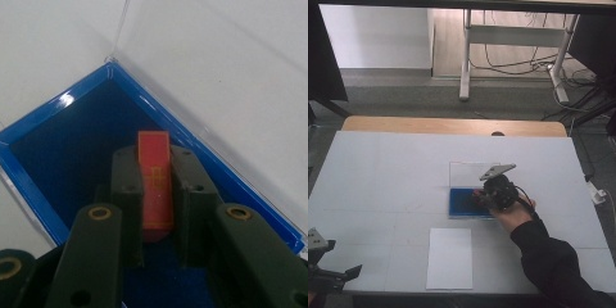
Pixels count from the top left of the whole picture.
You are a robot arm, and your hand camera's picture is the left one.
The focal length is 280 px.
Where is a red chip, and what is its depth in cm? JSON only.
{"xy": [154, 186], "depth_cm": 9.1}
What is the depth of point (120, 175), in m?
0.086
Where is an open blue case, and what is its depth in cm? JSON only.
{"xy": [23, 168], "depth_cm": 13.3}
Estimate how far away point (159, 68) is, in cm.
17.9
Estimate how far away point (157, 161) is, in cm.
9.5
